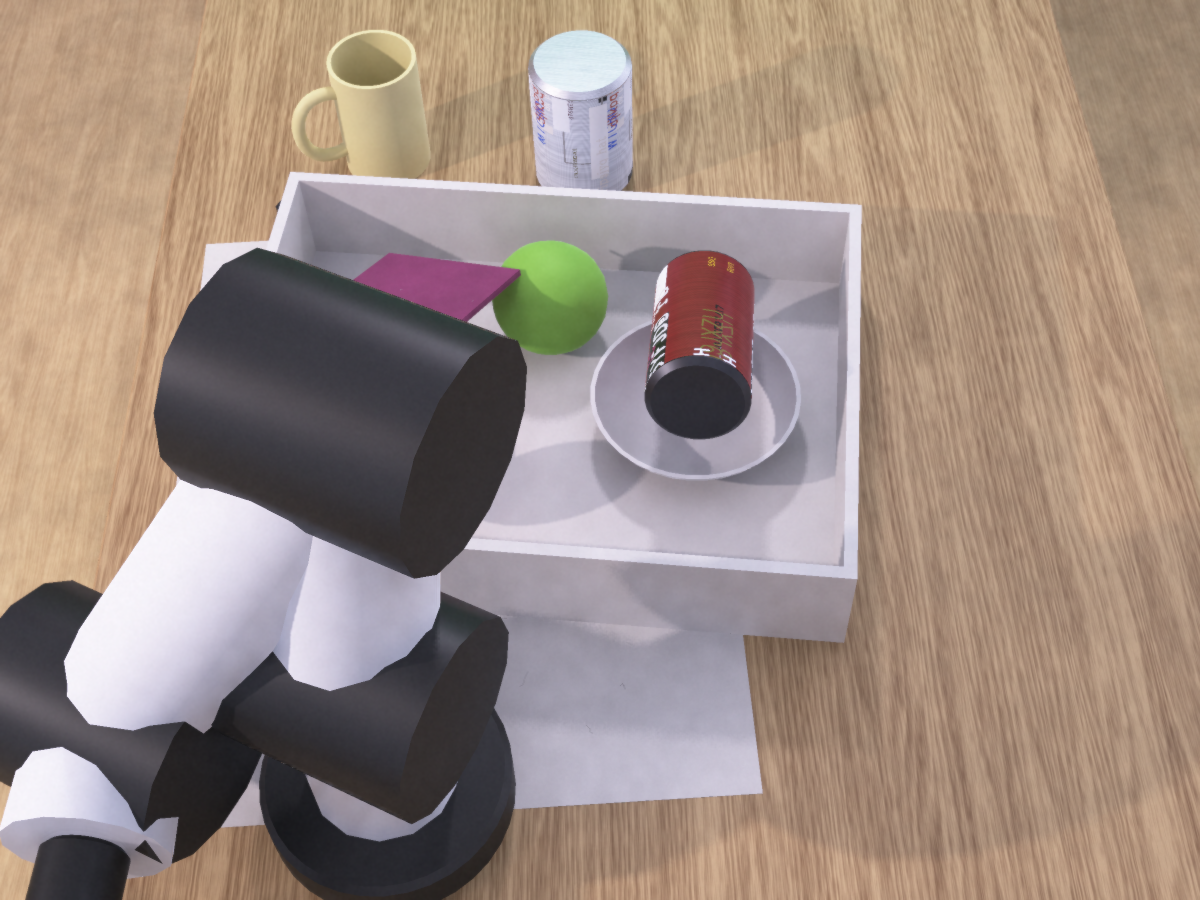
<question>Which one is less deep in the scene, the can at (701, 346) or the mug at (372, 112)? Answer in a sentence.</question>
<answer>Measured from the camera, the closer of the can at (701, 346) and the mug at (372, 112) is the can.</answer>
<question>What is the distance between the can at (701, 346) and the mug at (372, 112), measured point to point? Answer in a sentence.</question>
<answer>The can at (701, 346) and the mug at (372, 112) sit about 34.9 cm from each other.</answer>
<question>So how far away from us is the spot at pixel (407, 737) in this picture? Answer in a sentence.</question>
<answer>Looking through the camera, the spot at pixel (407, 737) is about 72.0 cm away.</answer>
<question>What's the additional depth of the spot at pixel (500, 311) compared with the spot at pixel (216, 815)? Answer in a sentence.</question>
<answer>The spot at pixel (500, 311) is more remote from the camera than the spot at pixel (216, 815) by 23.2 cm.</answer>
